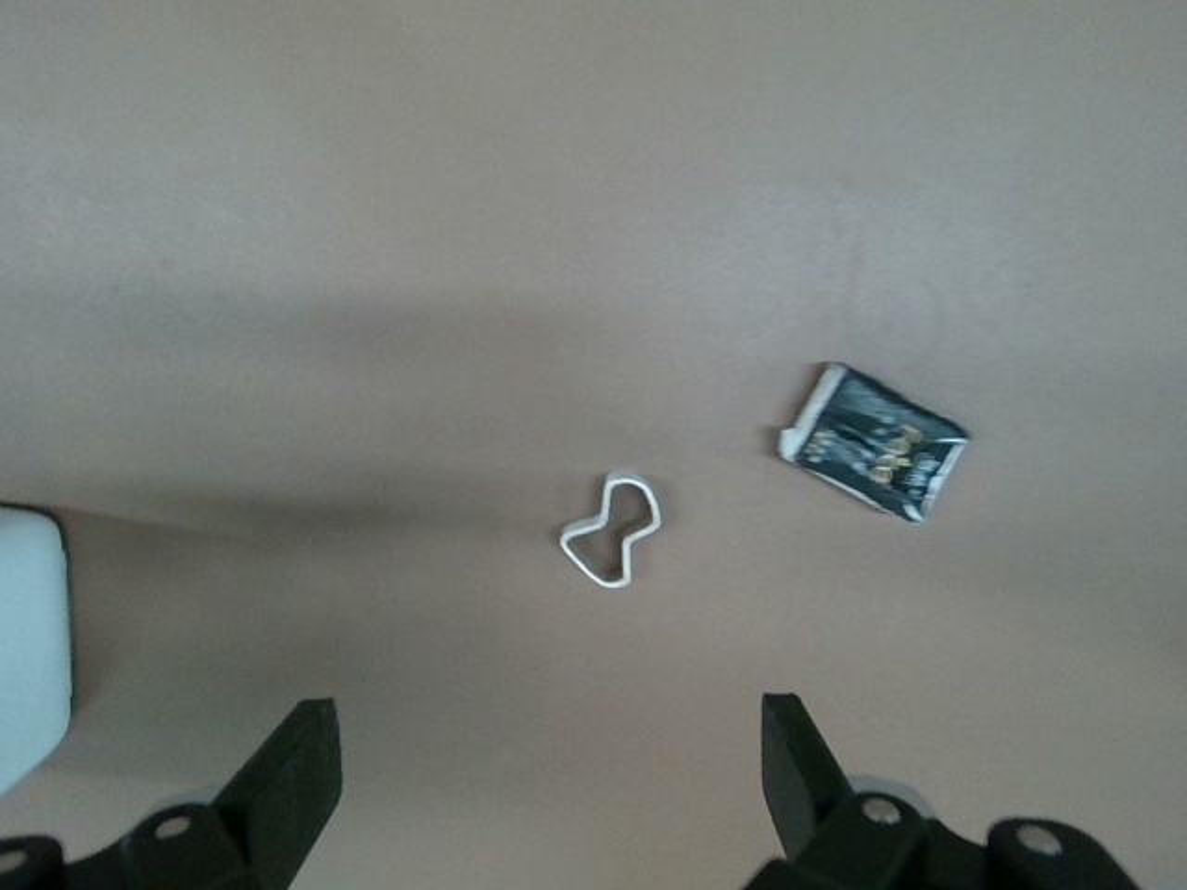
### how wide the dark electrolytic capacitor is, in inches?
Not in frame

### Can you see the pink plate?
No

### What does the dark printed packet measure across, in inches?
2

